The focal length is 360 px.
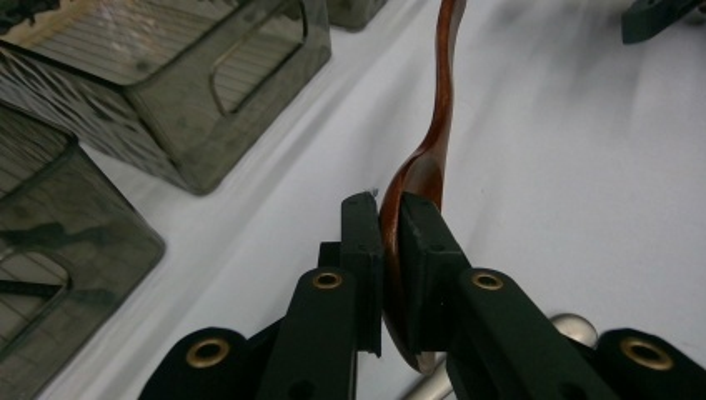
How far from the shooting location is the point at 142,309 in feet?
0.561

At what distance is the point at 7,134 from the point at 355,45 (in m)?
0.219

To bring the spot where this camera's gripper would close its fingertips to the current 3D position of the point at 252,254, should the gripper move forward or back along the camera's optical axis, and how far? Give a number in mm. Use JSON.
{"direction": "forward", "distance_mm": 71}

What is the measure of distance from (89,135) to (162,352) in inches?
5.55

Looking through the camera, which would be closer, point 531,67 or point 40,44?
point 531,67

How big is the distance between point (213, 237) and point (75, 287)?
0.062 m

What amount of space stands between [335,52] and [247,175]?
12.8 centimetres

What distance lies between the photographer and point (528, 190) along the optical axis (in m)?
0.198

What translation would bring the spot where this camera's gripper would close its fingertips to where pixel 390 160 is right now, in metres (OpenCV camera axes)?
(0.012, -0.031, 0.101)

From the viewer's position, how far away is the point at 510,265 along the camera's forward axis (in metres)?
0.174

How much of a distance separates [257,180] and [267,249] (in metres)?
0.046

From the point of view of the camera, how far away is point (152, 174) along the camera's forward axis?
0.215m

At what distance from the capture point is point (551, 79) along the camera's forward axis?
248 millimetres

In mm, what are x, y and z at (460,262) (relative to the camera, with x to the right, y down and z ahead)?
(23, 13, 76)

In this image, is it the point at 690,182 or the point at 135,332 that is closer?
the point at 135,332

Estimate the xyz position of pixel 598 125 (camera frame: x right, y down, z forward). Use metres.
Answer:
(0.152, -0.046, 0.222)

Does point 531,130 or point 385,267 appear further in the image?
point 531,130

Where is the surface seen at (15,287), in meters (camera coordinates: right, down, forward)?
(-0.119, 0.031, 0.127)

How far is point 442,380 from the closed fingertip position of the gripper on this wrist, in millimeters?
76

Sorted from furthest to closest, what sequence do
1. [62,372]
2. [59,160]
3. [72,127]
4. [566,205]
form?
1. [72,127]
2. [566,205]
3. [62,372]
4. [59,160]

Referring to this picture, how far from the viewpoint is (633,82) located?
24.1 centimetres

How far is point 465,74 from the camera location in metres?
0.255

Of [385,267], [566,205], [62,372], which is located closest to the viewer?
[385,267]

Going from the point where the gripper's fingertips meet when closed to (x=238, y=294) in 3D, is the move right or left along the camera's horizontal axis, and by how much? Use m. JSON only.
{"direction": "left", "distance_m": 0.064}

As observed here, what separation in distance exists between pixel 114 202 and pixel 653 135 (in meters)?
0.290

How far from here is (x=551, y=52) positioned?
0.264 meters

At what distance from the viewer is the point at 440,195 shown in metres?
0.135
